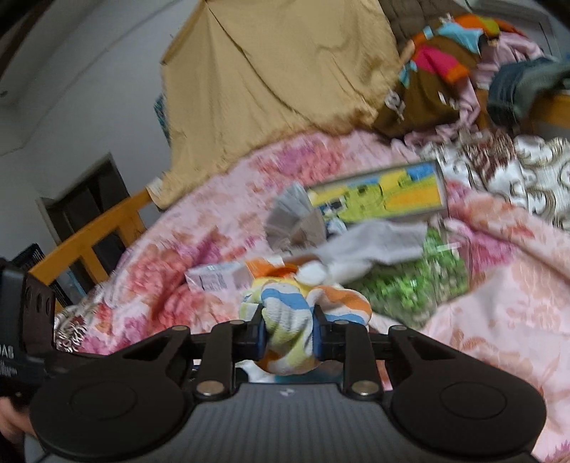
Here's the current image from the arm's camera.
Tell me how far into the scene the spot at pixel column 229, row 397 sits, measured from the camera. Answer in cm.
about 5.3 cm
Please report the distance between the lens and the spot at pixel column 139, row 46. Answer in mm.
about 1071 mm
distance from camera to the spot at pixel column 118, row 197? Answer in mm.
about 1603 mm
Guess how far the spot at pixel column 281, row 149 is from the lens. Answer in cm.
about 90.2 cm
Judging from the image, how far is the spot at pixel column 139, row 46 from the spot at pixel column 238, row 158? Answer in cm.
about 115.8 cm
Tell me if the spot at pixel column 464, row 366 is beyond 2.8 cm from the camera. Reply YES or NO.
YES
